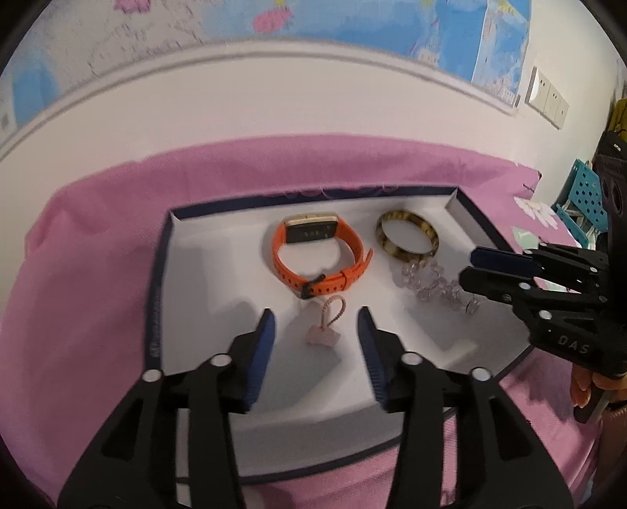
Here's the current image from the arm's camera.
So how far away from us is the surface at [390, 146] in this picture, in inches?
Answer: roughly 10.7 inches
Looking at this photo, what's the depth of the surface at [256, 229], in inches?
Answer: roughly 7.7 inches
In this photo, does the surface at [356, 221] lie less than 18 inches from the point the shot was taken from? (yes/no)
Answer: yes
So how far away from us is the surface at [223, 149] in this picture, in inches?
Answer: roughly 8.8 inches
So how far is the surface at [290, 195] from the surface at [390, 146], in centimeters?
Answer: roughly 16.4 centimeters
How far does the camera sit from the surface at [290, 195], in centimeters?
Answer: roughly 19.3 centimeters
